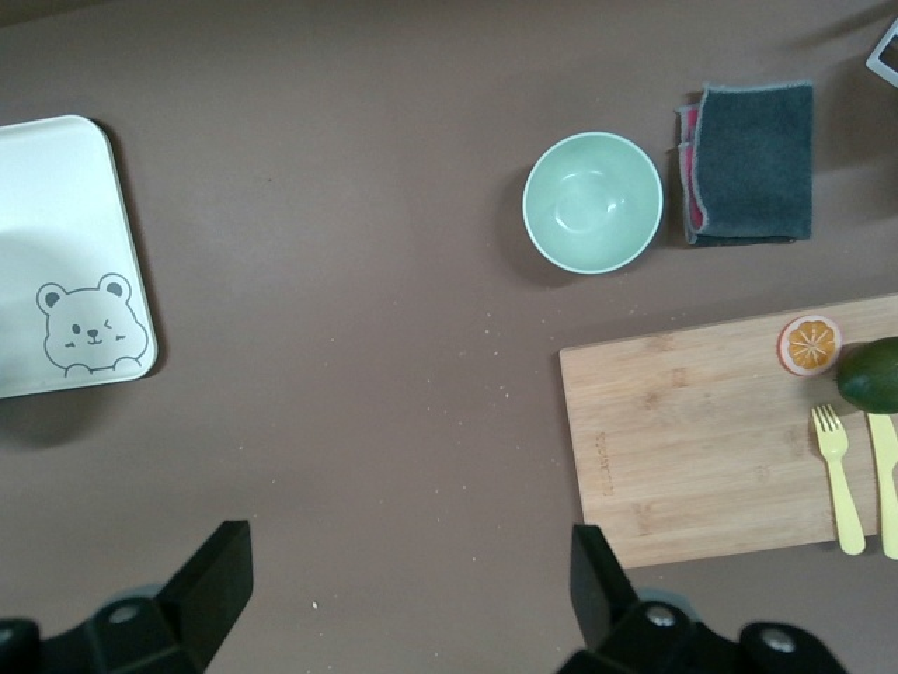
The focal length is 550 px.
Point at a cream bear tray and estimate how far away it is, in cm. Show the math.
Pixel: (76, 329)
Endpoints: (43, 119), (80, 386)
Apparent size = √((80 − 43)² + (386 − 119)²) = 270 px
Real size ≈ 27.2 cm
Depth = focal length × real size ÷ apparent size = 550 × 27.2 ÷ 270 = 55.4 cm
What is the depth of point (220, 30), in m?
0.52
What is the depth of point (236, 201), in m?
0.54
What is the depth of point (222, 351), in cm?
56.5
